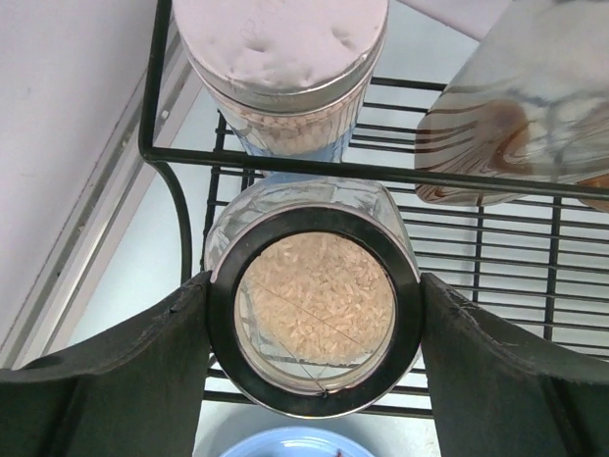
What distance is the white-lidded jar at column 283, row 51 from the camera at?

11.0 cm.

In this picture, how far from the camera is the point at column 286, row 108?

11.9 cm.

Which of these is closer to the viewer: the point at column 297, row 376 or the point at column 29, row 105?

The point at column 297, row 376.

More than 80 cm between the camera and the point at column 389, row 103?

Nope.

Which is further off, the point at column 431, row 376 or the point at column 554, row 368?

The point at column 431, row 376.

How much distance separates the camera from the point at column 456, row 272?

38.6 cm.

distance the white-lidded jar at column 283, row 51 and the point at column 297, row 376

9.6 cm.

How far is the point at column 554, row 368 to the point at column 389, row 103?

36.6 cm.

